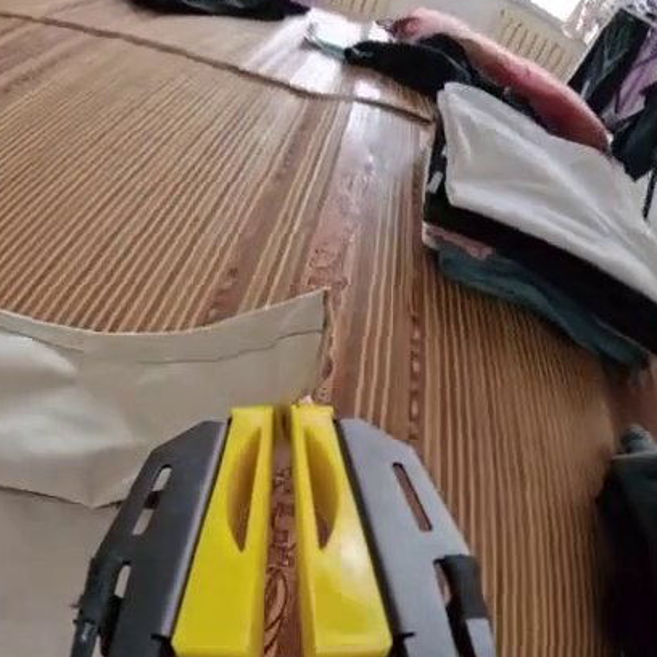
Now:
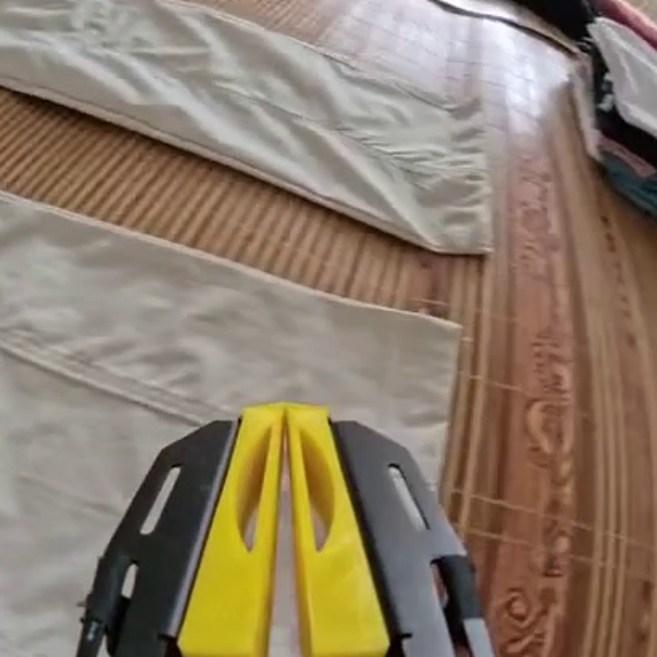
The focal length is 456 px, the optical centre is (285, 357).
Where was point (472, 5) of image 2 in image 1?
[335, 87]
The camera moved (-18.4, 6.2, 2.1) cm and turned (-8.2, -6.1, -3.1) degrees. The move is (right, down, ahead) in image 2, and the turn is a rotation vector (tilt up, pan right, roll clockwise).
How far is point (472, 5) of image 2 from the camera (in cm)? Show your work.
Match in image 1: (335, 87)
Lens distortion: too large to triangulate
Estimated depth ≈ 81.9 cm
